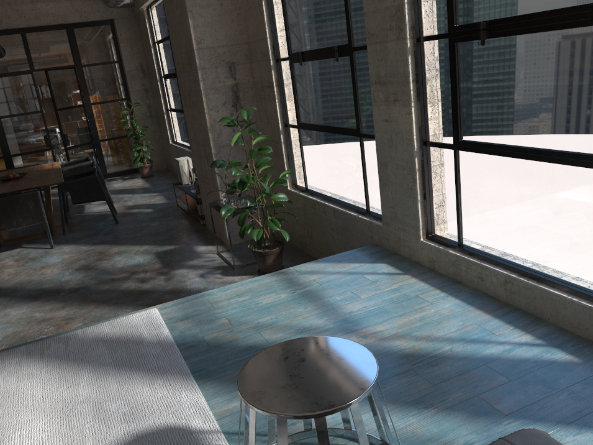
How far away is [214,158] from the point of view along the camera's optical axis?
19.3 ft

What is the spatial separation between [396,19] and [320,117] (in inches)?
59.4

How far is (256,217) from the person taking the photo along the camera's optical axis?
6.21 m

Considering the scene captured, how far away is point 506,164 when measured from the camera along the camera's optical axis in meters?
2.89

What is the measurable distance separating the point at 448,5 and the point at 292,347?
6.99 feet

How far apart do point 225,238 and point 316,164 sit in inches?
65.3

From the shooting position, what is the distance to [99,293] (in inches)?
206

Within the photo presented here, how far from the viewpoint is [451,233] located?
3.46m

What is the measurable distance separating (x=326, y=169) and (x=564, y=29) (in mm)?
2676

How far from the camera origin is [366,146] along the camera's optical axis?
13.7 feet

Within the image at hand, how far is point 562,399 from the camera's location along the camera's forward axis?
2178mm

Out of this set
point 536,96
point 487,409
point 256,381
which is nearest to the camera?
point 256,381

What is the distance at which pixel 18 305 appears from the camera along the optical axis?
17.1ft

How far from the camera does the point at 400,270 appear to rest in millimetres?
3664

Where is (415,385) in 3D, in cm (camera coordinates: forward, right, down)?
(240, 52, 71)

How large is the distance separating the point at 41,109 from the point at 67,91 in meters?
0.66

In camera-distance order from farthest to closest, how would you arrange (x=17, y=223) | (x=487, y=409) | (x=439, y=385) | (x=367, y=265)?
(x=17, y=223) → (x=367, y=265) → (x=439, y=385) → (x=487, y=409)

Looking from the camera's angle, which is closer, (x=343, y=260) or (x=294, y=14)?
(x=343, y=260)

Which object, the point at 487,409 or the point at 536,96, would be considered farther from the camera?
the point at 536,96

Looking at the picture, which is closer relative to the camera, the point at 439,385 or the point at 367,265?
the point at 439,385

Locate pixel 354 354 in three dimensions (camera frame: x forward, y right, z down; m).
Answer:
(1.79, 0.19, 0.43)

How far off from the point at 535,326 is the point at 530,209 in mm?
588

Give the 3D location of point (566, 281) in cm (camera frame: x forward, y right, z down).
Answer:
(270, 133, 29)
